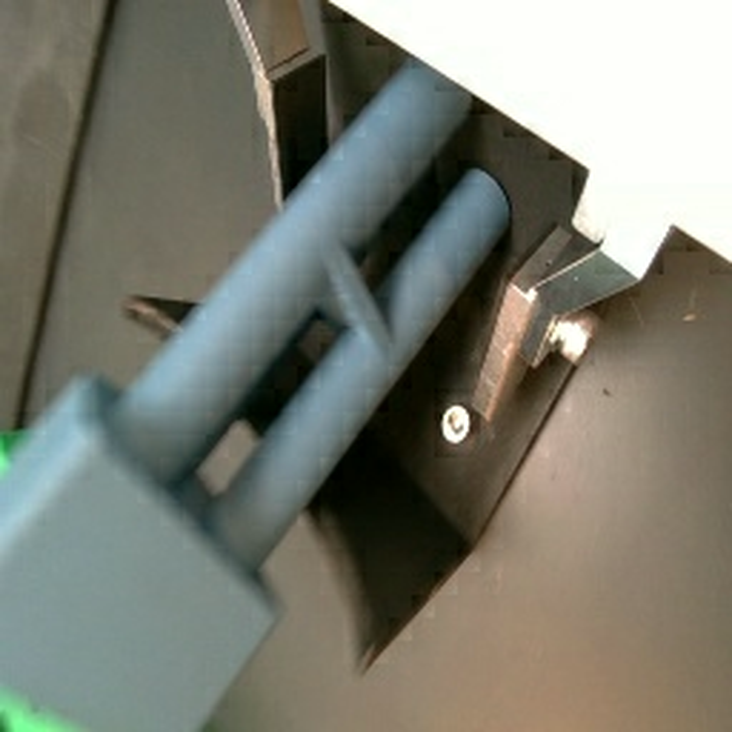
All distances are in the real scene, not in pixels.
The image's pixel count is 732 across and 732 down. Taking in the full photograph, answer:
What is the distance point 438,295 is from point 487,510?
6.7 cm

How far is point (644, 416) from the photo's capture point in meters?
0.14

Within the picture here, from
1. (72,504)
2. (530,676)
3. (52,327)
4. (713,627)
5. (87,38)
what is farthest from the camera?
(52,327)

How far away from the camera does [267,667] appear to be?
228 millimetres

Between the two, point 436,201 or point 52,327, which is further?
point 52,327

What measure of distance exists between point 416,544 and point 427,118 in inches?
3.71

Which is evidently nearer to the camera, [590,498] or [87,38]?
[590,498]

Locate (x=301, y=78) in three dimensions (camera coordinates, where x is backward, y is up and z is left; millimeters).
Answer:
(-114, 56, 14)

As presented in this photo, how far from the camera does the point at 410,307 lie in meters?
0.12

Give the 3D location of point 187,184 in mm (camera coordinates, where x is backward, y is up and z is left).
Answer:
(-256, 80, 98)

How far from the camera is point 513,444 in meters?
0.15

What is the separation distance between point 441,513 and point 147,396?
108mm

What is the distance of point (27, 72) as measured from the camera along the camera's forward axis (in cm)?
29.2

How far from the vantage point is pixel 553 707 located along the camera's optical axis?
153 millimetres

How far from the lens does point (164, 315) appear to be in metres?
0.16

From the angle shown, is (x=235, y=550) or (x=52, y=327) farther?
(x=52, y=327)

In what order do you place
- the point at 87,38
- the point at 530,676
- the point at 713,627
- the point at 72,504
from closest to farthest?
the point at 72,504
the point at 713,627
the point at 530,676
the point at 87,38

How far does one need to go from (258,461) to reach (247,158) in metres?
0.16

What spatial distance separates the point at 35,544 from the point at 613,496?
6.15 inches

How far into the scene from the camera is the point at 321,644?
208mm

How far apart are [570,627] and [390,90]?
14.1 cm

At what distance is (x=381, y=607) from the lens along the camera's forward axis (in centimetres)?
11.3

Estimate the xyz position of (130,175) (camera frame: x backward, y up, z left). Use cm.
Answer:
(-28.8, 9.4, 14.7)
